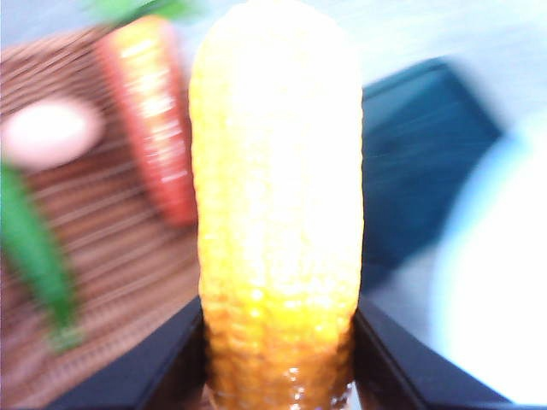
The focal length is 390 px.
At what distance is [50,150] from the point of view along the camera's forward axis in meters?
0.274

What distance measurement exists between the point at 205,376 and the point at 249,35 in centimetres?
9.1

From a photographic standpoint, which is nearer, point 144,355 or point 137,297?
point 144,355

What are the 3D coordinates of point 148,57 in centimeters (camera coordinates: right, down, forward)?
(-8.9, -10.0, 26.4)

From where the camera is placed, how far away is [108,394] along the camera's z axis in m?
0.070

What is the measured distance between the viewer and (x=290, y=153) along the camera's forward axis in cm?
8.7

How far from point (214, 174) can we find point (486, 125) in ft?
1.318

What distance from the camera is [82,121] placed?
0.913ft

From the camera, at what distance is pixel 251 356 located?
0.090 meters

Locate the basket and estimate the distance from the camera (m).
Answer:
(120,256), 0.281 m

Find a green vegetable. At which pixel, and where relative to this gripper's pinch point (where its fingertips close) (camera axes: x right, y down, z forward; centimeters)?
(35, 247), offset (-15.7, -0.3, 12.6)

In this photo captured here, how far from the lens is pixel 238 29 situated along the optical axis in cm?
9.4

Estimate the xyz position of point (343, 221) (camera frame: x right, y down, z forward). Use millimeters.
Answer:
(15, 4, 91)

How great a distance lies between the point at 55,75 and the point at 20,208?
104mm

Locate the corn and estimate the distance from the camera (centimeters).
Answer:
[279,213], 8.7 centimeters

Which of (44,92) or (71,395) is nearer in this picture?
(71,395)

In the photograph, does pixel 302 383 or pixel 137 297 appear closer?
pixel 302 383

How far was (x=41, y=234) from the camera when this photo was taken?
0.258 metres

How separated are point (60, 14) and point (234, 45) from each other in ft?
1.162

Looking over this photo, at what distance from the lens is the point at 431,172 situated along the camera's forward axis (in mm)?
372
